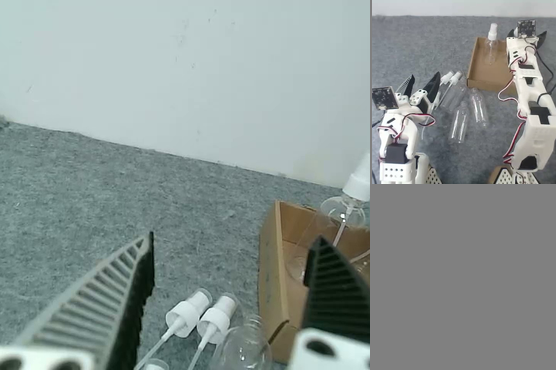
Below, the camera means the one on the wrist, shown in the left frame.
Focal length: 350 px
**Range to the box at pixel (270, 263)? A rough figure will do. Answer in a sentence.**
Measured from the camera, the box at pixel (270, 263) is 39 cm away.

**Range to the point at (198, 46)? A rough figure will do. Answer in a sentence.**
Measured from the camera, the point at (198, 46) is 52 cm away.

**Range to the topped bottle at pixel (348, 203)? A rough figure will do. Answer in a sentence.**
Measured from the camera, the topped bottle at pixel (348, 203) is 37 cm away.

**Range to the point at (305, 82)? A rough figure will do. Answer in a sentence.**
Measured from the camera, the point at (305, 82) is 54 cm away.

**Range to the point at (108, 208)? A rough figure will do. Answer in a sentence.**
Measured from the camera, the point at (108, 208) is 47 cm away.

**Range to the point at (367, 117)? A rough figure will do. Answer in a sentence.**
Measured from the camera, the point at (367, 117) is 57 cm away.

